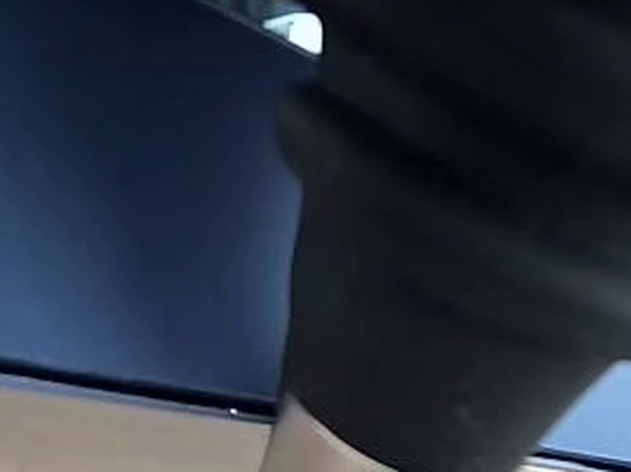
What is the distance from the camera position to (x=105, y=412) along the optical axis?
3.32 inches

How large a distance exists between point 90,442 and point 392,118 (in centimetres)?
5.3

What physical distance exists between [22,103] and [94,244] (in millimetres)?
18

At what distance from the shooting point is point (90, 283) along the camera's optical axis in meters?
0.09

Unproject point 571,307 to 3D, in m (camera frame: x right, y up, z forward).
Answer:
(0.024, -0.007, 0.065)

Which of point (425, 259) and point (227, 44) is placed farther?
point (227, 44)

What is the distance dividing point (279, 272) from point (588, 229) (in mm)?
48

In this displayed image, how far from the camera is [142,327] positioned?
0.09m

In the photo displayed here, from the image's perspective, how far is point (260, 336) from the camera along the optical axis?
97 mm

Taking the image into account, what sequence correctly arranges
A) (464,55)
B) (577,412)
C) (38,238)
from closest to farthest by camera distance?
1. (464,55)
2. (38,238)
3. (577,412)

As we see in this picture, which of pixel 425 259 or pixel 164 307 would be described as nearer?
pixel 425 259

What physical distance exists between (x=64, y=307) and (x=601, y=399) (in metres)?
0.12

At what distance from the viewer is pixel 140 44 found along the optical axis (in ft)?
0.30

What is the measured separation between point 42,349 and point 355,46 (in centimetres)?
5.1

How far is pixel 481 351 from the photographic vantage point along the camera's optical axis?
70 mm

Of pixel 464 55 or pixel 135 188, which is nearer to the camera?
pixel 464 55

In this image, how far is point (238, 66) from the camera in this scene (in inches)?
3.90

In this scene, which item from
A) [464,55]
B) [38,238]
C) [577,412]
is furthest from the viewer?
[577,412]

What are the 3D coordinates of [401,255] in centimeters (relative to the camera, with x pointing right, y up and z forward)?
(0.8, -0.2, 6.8)

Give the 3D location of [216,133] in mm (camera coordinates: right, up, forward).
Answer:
(-14, 13, 98)

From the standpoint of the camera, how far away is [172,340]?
0.298ft

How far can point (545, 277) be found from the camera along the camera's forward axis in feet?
0.21
